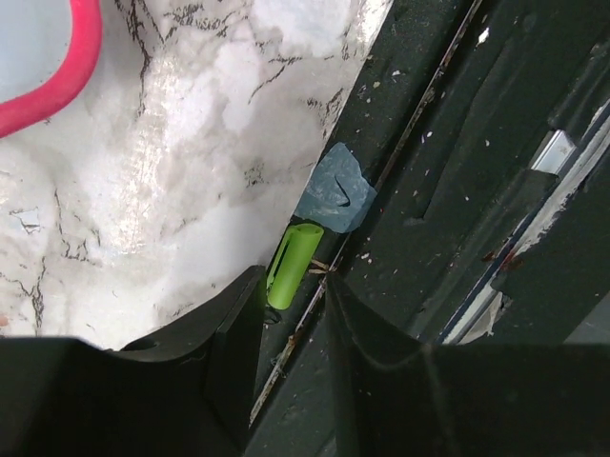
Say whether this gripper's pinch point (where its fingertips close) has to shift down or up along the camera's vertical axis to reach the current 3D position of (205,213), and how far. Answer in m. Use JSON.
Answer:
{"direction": "up", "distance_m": 0.026}

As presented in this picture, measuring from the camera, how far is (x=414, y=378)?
36mm

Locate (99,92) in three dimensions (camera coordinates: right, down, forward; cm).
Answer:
(-6.5, -4.4, 11.5)

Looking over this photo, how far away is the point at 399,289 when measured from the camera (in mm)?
165

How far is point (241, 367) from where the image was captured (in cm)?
10.3

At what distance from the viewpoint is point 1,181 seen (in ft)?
0.405

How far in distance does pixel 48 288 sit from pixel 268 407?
11.6cm

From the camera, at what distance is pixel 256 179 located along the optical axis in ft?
0.439

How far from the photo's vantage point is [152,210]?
5.29 inches

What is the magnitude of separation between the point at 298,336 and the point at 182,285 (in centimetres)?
6.5

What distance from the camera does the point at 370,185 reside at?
6.17 inches

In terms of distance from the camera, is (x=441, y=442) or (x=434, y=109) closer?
(x=441, y=442)

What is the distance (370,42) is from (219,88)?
0.050 meters

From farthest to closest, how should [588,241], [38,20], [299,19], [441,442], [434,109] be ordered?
[588,241] → [434,109] → [299,19] → [38,20] → [441,442]

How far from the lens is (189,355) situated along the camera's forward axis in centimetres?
6.5

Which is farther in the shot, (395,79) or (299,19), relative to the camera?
(395,79)

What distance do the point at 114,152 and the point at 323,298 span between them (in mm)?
105

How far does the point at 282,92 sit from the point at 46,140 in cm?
7.8

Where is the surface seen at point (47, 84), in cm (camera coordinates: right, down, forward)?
(-5.8, -3.3, 8.2)

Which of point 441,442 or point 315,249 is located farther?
point 315,249

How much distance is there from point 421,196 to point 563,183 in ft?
0.189

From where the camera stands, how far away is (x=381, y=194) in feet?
0.493

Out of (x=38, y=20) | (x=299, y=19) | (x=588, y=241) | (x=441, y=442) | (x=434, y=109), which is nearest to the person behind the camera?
(x=441, y=442)

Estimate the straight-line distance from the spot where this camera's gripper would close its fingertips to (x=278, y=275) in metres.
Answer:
0.014

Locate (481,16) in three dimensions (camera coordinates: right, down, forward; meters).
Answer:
(0.057, -0.071, 0.122)

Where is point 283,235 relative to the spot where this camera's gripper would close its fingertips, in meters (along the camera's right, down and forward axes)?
(-0.003, -0.018, 0.001)

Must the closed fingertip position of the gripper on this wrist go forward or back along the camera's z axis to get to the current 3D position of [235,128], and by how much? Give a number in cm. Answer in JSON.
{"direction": "back", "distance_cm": 2.4}
